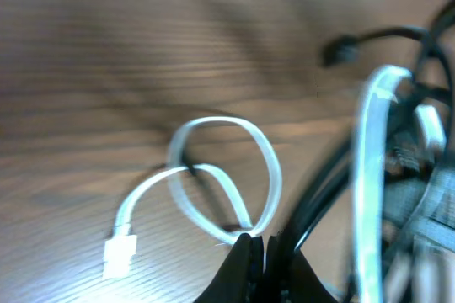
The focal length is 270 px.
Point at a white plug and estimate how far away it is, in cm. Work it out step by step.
Pixel: (120, 245)
Endpoints: (119, 278), (120, 236)
Apparent size = sqrt((120 - 119)^2 + (278 - 236)^2) = 42 px
Physical size: about 2.9 cm
Depth = focal length * physical size / apparent size = 270 * 2.9 / 42 = 18.6 cm
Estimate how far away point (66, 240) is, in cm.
17.5
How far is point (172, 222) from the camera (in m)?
0.213
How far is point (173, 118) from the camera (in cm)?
22.2
